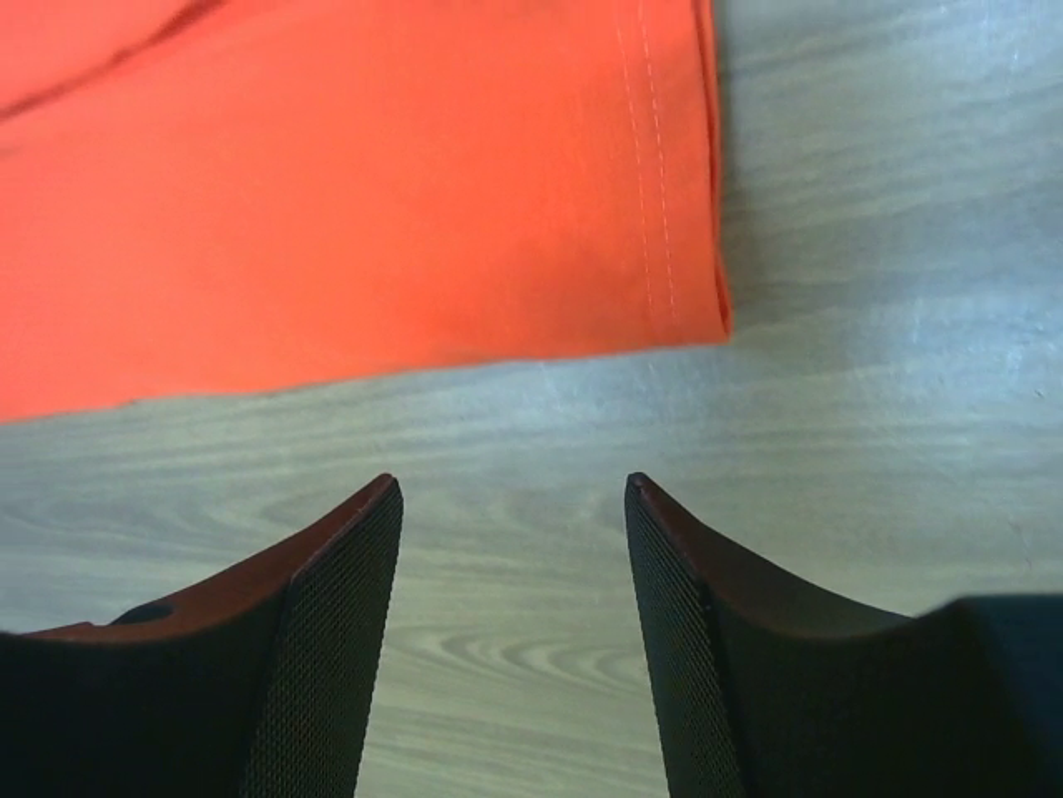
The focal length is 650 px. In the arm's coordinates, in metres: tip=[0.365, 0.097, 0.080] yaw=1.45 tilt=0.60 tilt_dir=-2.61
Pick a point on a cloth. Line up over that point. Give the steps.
Cloth: at (259, 195)
Going straight down, the gripper lands at: (596, 388)
Error right in the picture ≈ -0.121 m
Error up in the picture ≈ 0.056 m
Picture right, in the arm's axes = (cos(yaw), sin(yaw)) = (cos(1.45), sin(1.45)) = (0.121, 0.993)
Picture up, in the arm's axes = (-sin(yaw), cos(yaw)) = (-0.993, 0.121)
Move = error right × picture right + error up × picture up = -0.121 × (0.121, 0.993) + 0.056 × (-0.993, 0.121) = (-0.070, -0.113) m
Target = tip + move = (0.365, 0.097) + (-0.070, -0.113) = (0.295, -0.016) m
Length of the move = √((-0.070)² + (-0.113)²) = 0.133 m
Already lined up (within 0.02 m)? 0.133 ≥ 0.02, so no
